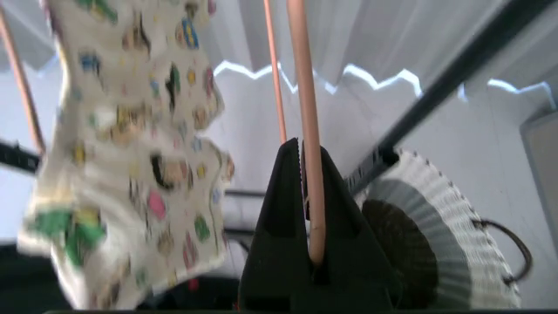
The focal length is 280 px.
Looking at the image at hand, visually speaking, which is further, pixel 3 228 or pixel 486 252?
pixel 3 228

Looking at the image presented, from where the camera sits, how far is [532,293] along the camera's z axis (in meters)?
1.037

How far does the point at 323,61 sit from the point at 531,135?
0.946m

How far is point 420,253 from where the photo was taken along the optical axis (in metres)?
0.920

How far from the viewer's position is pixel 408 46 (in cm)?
106.3

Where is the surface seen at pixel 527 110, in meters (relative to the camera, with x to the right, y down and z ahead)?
(1.098, -0.208, 1.219)

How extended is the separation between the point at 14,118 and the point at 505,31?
1.698 meters

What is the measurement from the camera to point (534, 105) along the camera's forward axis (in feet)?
3.996

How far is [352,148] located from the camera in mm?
1183

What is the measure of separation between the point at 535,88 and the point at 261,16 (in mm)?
1249

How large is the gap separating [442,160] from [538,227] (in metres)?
0.436

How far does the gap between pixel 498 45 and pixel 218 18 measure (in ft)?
3.213

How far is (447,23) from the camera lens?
0.939m

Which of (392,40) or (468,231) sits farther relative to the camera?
(392,40)

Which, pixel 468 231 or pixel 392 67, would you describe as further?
pixel 392 67

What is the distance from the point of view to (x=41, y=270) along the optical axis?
3.450 ft

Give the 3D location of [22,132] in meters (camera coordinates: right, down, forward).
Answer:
(-1.130, -0.112, 1.213)

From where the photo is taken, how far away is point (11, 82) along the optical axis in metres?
1.280

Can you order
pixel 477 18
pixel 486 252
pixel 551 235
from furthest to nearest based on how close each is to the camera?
1. pixel 551 235
2. pixel 477 18
3. pixel 486 252

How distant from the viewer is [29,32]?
1.132 metres

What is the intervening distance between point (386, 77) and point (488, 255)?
836 millimetres

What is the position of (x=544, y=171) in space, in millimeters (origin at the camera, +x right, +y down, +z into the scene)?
(1078, 56, 1118)

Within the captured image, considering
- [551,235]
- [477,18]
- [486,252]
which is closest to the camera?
[486,252]
